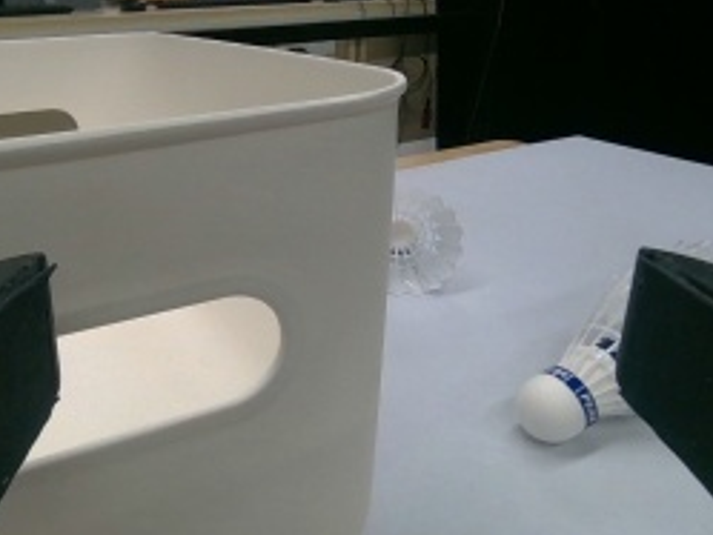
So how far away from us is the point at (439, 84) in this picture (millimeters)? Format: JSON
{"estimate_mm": 1628}

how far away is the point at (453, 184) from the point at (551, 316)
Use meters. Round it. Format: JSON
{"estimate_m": 0.24}

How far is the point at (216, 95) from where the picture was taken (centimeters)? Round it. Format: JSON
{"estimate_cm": 25}

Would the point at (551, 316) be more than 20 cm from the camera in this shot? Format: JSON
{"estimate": true}

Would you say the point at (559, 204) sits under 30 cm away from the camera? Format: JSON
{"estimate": false}

